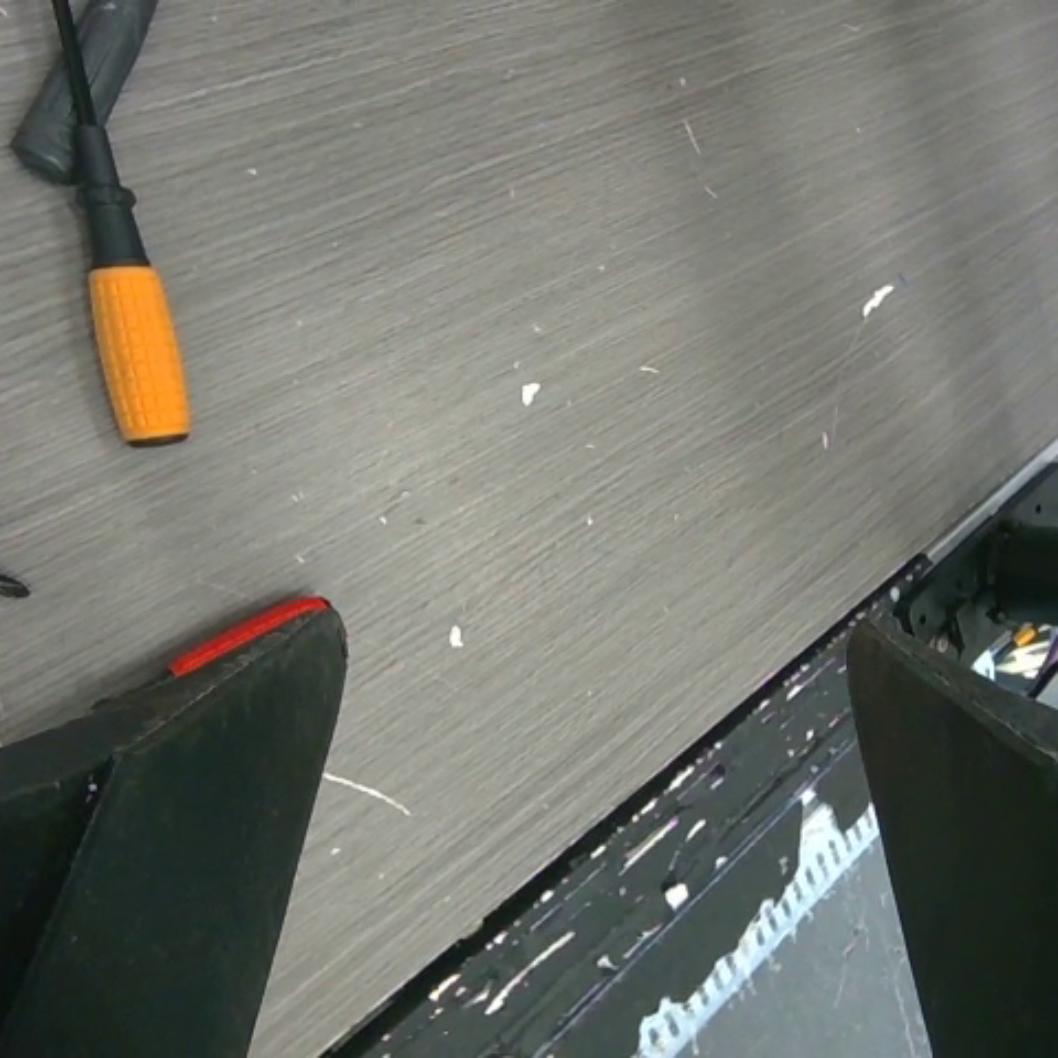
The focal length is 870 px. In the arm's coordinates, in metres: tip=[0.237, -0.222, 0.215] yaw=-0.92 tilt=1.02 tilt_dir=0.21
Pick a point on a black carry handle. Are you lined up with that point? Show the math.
Black carry handle: pixel (40, 131)
Going straight down, the gripper lands at: (286, 574)
Error right in the image ≈ -0.077 m
Error up in the image ≈ 0.134 m
Image right, in the arm's axes = (cos(yaw), sin(yaw)) = (cos(-0.92), sin(-0.92)) = (0.606, -0.796)
Image up, in the arm's axes = (-sin(yaw), cos(yaw)) = (0.796, 0.606)
Move = error right * image right + error up * image up = -0.077 * (0.606, -0.796) + 0.134 * (0.796, 0.606) = (0.060, 0.142) m
Goal = tip + move = (0.237, -0.222) + (0.060, 0.142) = (0.297, -0.080) m
Length of the move = sqrt(0.060^2 + 0.142^2) = 0.154 m
Lined up (within 0.02 m)? 0.154 >= 0.02, so no
